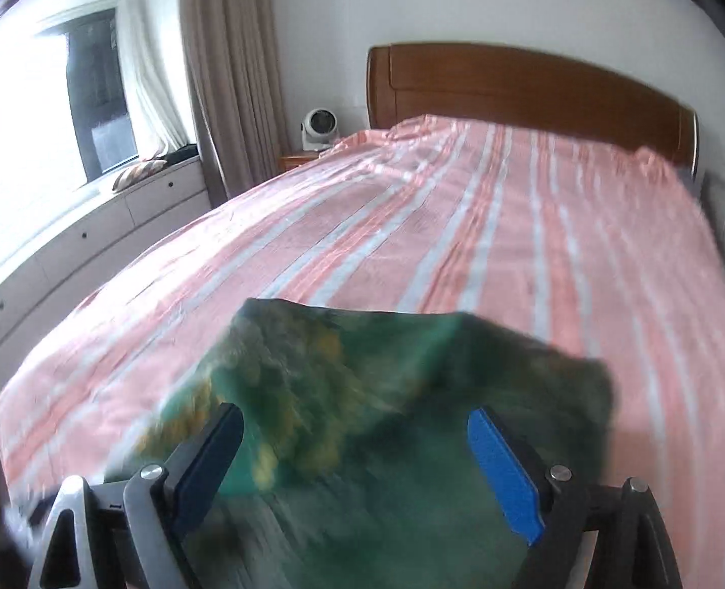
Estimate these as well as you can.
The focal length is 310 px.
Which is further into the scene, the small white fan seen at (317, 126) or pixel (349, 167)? The small white fan seen at (317, 126) is the farther one.
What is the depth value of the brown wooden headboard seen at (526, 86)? About 1.006 m.
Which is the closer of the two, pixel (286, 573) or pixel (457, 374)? That would be pixel (286, 573).
